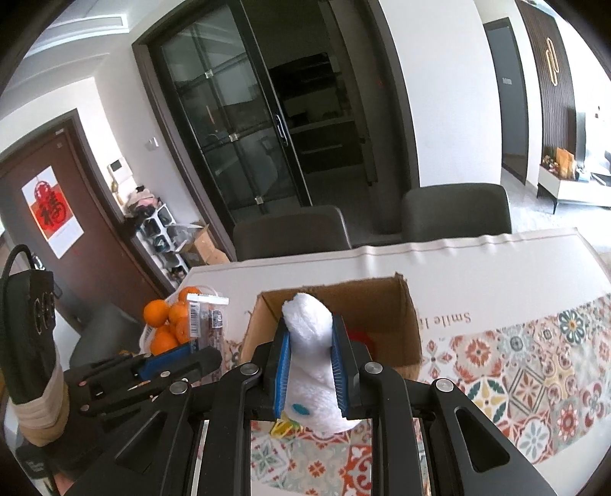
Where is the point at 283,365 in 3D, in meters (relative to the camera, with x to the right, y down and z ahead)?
(-0.010, 0.039, 0.084)

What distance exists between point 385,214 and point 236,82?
139.5 centimetres

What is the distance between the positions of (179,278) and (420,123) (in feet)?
7.232

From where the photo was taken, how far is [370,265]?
0.574 m

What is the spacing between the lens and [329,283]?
1.870 ft

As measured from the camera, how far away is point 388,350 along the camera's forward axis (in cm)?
38.0

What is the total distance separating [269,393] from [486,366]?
41.5cm

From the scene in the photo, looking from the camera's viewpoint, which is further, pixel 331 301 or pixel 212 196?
pixel 212 196

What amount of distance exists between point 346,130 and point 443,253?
2822 mm

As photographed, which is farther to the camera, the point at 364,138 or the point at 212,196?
the point at 212,196

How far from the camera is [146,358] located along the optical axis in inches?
5.37

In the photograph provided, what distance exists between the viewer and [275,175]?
1498mm

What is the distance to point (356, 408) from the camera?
0.062 meters

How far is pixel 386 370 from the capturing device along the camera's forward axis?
74mm

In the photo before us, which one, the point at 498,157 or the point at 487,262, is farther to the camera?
the point at 498,157

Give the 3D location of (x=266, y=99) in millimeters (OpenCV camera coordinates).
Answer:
(-253, -965, 1135)

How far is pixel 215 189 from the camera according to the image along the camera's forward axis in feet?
5.323
